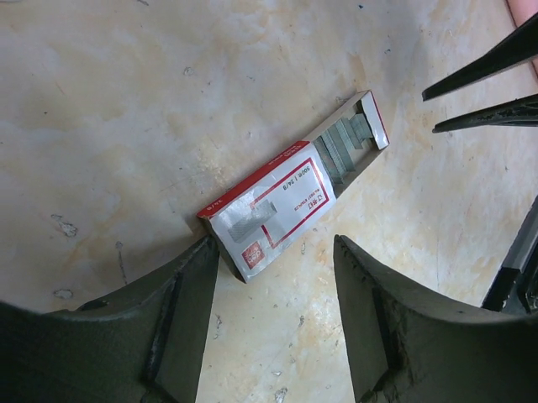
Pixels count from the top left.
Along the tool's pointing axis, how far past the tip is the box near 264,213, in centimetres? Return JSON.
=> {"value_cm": 1.4}
